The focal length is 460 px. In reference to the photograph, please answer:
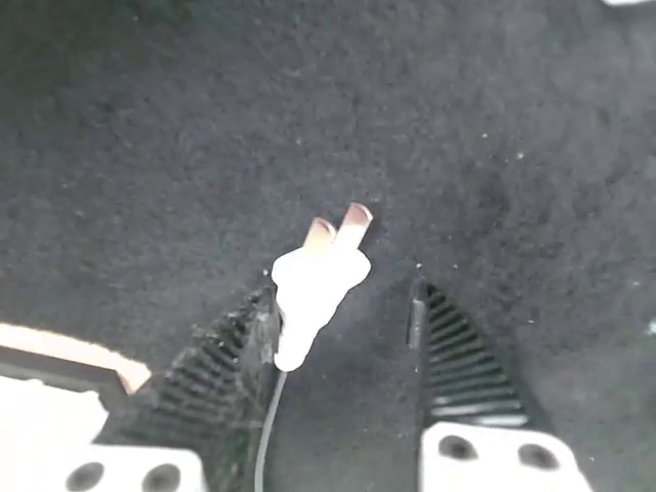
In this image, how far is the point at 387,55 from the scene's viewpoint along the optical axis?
0.332ft

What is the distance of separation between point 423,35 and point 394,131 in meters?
0.021

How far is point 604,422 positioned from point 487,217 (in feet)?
0.281

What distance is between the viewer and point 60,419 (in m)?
0.128

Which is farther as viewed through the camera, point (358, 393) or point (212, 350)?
point (358, 393)

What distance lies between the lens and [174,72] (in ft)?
0.329

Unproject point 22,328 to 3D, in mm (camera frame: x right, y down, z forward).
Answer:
(-79, 24, 123)

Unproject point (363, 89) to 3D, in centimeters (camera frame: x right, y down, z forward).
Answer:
(0.9, -3.3, 10.4)

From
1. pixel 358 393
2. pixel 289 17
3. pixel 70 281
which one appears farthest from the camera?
pixel 358 393

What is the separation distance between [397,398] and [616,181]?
83 mm

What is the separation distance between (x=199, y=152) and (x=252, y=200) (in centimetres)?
1.6

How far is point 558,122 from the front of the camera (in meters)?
0.109

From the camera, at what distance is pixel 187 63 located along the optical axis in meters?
0.100

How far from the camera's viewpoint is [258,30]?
0.321 feet

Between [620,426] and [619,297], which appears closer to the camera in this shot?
[619,297]

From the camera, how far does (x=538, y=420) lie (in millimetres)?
81

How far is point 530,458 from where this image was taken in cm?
7.4

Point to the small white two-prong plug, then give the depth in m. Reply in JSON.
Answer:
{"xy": [313, 282], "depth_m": 0.115}
